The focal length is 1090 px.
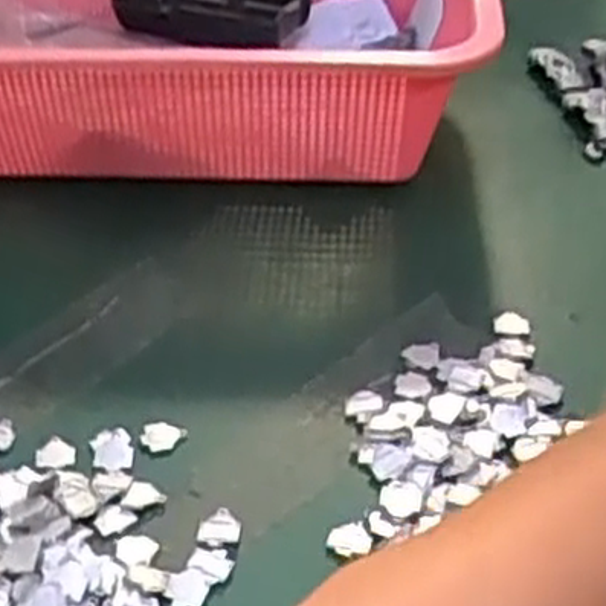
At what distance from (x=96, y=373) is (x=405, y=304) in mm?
134

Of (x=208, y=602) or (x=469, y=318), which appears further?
(x=469, y=318)

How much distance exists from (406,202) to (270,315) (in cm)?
9.9

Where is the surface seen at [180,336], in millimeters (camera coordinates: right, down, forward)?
(-50, 14, 444)

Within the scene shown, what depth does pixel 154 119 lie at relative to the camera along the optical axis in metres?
0.495

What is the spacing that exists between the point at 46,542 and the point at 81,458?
51mm

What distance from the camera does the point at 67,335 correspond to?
446 millimetres

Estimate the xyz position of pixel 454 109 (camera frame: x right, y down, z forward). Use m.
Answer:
(0.077, -0.099, 0.580)

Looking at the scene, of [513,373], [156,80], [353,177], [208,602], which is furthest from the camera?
[353,177]

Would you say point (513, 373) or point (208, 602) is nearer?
point (208, 602)

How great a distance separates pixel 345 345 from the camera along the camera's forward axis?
0.447 metres

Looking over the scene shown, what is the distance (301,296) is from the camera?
478 mm

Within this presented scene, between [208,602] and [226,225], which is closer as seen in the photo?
[208,602]

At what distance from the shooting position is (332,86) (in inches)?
18.55

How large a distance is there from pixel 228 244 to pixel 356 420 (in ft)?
0.432

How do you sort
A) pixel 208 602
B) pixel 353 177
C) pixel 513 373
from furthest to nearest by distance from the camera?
pixel 353 177
pixel 513 373
pixel 208 602

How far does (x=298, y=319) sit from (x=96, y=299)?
87 mm

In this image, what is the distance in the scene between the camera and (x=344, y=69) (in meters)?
0.460

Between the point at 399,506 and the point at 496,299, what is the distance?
128 millimetres

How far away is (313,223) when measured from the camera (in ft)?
1.692

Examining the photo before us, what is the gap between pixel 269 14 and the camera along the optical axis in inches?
23.79

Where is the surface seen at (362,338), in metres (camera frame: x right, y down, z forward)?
(0.024, 0.015, 0.451)

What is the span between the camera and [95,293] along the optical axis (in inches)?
18.32
